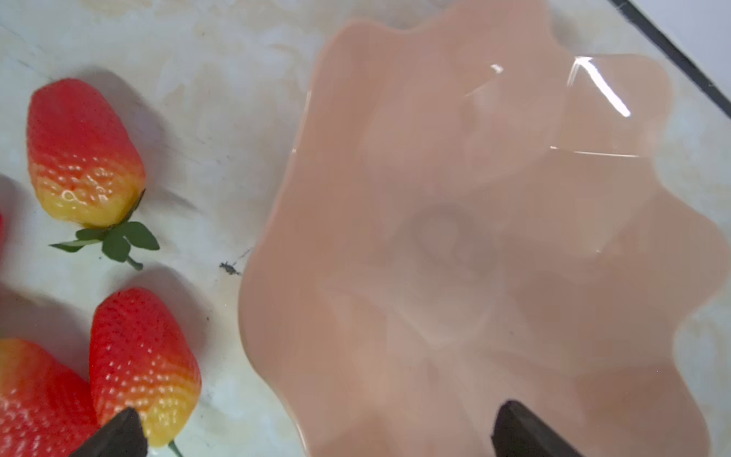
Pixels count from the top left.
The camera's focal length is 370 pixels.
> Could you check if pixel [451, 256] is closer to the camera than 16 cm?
No.
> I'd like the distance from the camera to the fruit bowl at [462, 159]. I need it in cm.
Maybe 22.8 cm.
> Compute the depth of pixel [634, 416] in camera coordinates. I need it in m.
That's 0.215 m.
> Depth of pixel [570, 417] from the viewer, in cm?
Depth: 21.9 cm.
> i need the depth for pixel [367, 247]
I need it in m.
It's 0.203 m away.
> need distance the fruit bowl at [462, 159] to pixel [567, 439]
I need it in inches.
The distance is about 6.0 in.
